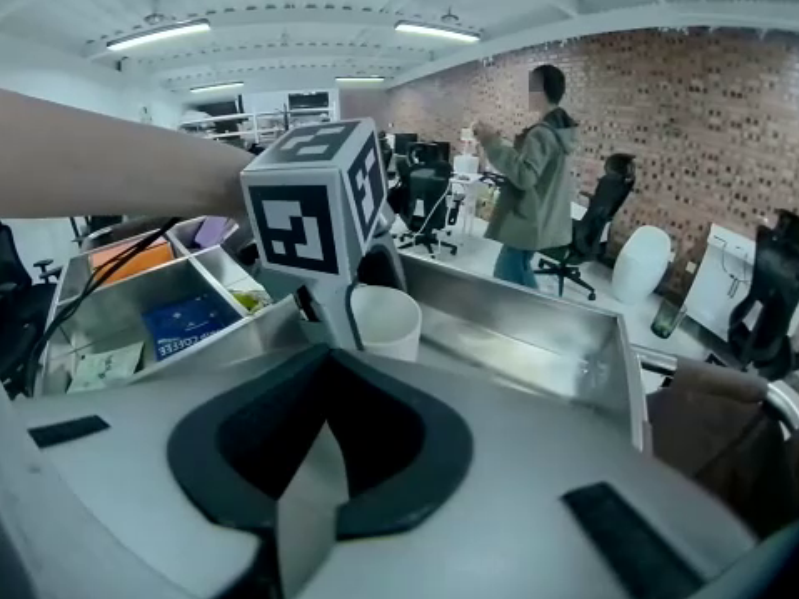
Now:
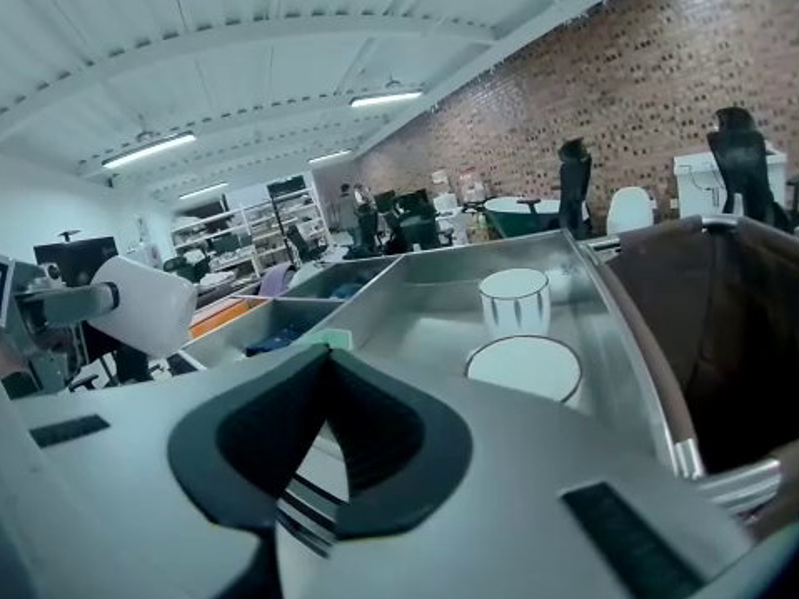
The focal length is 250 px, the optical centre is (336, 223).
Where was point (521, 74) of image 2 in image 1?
[593, 59]
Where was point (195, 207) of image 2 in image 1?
[208, 103]
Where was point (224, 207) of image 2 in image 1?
[238, 108]
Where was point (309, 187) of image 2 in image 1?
[331, 107]
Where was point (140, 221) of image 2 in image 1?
[145, 110]
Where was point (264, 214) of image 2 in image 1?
[276, 124]
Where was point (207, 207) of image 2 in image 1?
[221, 105]
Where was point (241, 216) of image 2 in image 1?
[252, 121]
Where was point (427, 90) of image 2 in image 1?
[486, 39]
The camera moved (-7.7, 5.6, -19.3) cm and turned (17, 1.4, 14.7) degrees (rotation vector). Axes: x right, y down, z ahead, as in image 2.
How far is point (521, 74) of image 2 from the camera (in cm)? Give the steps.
Same point in image 1: (593, 59)
Lens distortion: too large to triangulate
Depth by eye ≈ 239.3 cm
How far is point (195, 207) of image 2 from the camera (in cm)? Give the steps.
Same point in image 1: (208, 103)
Lens distortion: too large to triangulate
Depth by eye ≈ 441.8 cm
